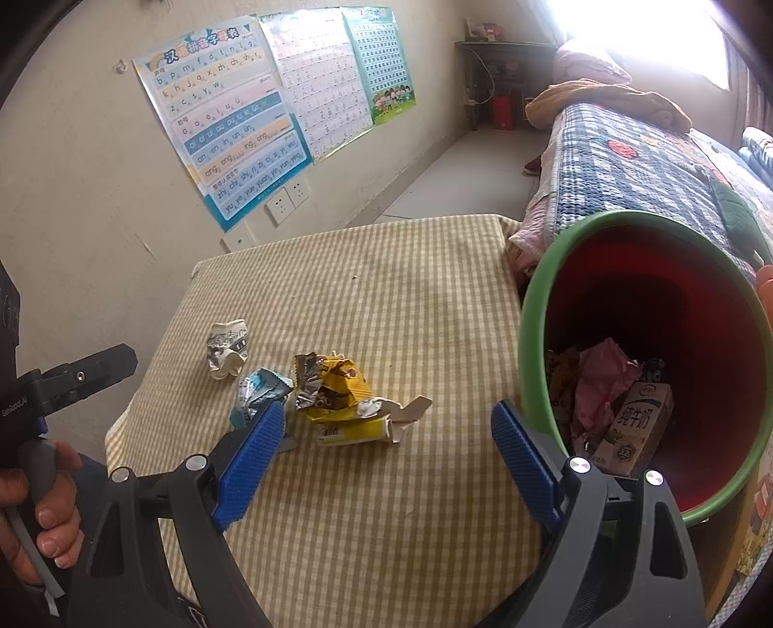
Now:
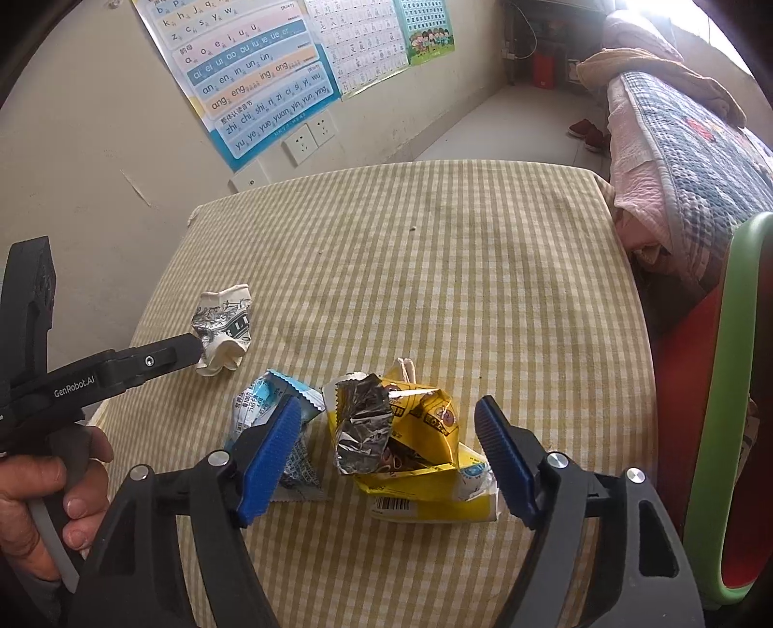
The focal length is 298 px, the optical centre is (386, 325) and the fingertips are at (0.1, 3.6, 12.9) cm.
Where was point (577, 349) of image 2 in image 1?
[459, 343]
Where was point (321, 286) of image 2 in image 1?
[293, 319]
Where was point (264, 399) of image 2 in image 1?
[257, 384]
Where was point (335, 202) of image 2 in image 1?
[303, 260]
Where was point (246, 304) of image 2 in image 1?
[243, 333]
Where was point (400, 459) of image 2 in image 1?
[329, 399]
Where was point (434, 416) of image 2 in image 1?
[343, 371]
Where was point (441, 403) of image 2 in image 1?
[349, 366]
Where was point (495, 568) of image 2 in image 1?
[406, 490]
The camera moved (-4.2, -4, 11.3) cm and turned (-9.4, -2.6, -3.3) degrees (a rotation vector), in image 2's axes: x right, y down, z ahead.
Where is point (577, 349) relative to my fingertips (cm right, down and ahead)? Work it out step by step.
In image 1: (459, 343)
Lens distortion: too large to triangulate
Estimated depth ≈ 16.5 cm
Right of the camera ≈ 12.4 cm
Down from the camera ≈ 1.6 cm
Offset = (right, down, depth) - fingertips = (12.4, 1.6, 16.5) - (0.1, 3.6, 12.9) = (12.3, -2.0, 3.6) cm
If I closed now, would that point be between the fingertips? no
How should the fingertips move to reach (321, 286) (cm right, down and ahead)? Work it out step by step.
In image 1: (293, 319)
Lens distortion: small
With the camera's turn undone = (293, 319) rotated by (9.4, 2.6, 3.3) degrees = (308, 265)
Parallax in y = 265 - 286 = -21 px
Pixels from centre = 265 - 325 = -60 px
Depth = (focal length * move down - pixels from centre * move ahead) / parallax = (298 * (-4) - (-60) * 11.3) / (-21) = (-1192 - (-678)) / (-21) = -514 / (-21) = 24.5 cm
Right of the camera ≈ -5.5 cm
Down from the camera ≈ -3.3 cm
Offset = (right, down, depth) - fingertips = (-5.5, -3.3, 24.5) - (0.1, 3.6, 12.9) = (-5.6, -6.9, 11.6) cm
If I closed now, would that point be between the fingertips? no
